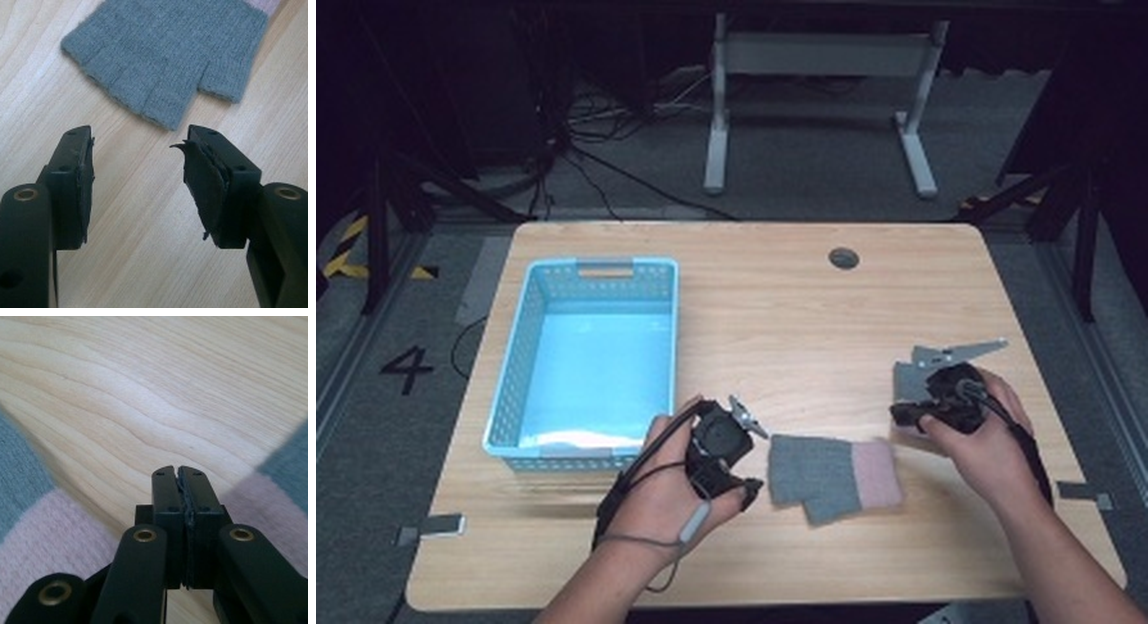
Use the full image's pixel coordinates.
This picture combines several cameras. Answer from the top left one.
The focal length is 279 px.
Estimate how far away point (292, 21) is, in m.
0.20
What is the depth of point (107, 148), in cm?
17.4
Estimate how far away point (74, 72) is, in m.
0.18
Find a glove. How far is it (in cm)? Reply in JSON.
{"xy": [169, 54], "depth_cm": 17.9}
